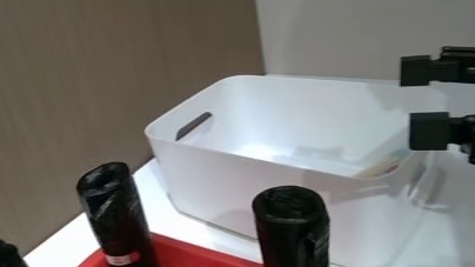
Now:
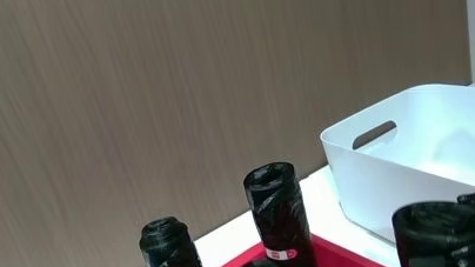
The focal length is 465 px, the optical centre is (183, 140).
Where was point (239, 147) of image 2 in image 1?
[61, 150]
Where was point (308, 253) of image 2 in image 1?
[149, 253]
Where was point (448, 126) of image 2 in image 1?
[256, 113]
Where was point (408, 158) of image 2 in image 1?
[225, 145]
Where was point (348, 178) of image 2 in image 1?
[176, 170]
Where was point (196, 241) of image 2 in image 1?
[26, 261]
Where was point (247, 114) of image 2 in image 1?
[67, 114]
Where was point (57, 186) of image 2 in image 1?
out of view
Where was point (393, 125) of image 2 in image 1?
[208, 115]
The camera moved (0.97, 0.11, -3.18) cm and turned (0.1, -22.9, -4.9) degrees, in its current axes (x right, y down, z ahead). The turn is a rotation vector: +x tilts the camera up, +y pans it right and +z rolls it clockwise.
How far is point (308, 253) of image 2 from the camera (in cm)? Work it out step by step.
Match in image 1: (149, 253)
Lens distortion: small
Without the rotation = (149, 253) rotated by (-0.1, 22.9, 4.9) degrees = (330, 264)
Parallax in x = 330 − 308 = 22 px
Pixels from centre = 330 − 183 = 147 px
Depth = (focal length × move right − pixels from centre × move ahead) ÷ parallax = (465 × 0.97 − 147 × (-3.18)) ÷ 22 = (451.05 − (-467.46)) ÷ 22 = 918.51 ÷ 22 = 41.8 cm
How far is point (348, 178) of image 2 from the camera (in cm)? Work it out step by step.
Match in image 1: (176, 170)
Lens distortion: small
Without the rotation = (176, 170) rotated by (-0.1, 22.9, 4.9) degrees = (368, 181)
Parallax in x = 368 − 348 = 20 px
Pixels from centre = 368 − 183 = 185 px
Depth = (focal length × move right − pixels from centre × move ahead) ÷ parallax = (465 × 0.97 − 185 × (-3.18)) ÷ 20 = (451.05 − (-588.3)) ÷ 20 = 1039.35 ÷ 20 = 52.0 cm
